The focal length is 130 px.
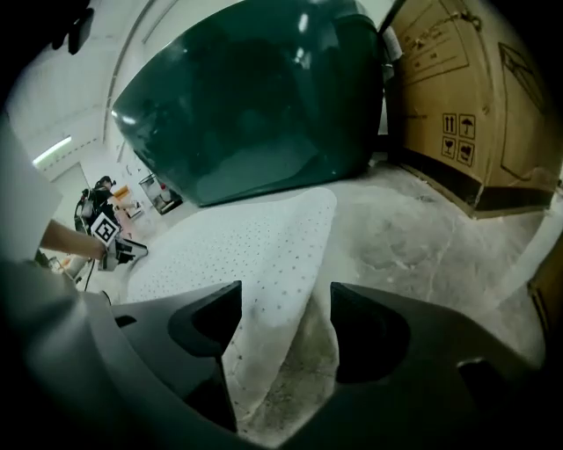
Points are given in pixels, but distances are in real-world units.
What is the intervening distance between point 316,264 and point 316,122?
33.1 cm

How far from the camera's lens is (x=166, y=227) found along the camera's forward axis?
497mm

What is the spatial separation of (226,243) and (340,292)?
0.624ft

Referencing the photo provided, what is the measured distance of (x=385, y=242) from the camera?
0.588 feet

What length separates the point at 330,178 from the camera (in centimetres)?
40.1

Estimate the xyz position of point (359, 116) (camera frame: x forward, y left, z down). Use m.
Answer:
(0.271, -0.197, -0.269)

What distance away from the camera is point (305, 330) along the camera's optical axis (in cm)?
11.8

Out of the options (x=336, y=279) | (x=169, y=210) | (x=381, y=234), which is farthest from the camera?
(x=169, y=210)

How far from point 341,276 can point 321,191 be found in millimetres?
254

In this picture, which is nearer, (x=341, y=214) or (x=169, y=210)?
(x=341, y=214)

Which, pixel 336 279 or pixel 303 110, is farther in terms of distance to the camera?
pixel 303 110

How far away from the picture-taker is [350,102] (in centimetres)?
24.6

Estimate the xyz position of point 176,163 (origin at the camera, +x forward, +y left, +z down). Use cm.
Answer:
(39.6, 40.0, -20.5)

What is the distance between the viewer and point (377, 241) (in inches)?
7.31

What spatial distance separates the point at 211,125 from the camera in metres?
0.31

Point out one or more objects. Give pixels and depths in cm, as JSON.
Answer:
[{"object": "mat", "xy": [255, 256], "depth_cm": 17.4}, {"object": "tub", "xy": [255, 105], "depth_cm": 27.1}]

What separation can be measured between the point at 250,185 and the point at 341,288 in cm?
42.6

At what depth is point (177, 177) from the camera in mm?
440
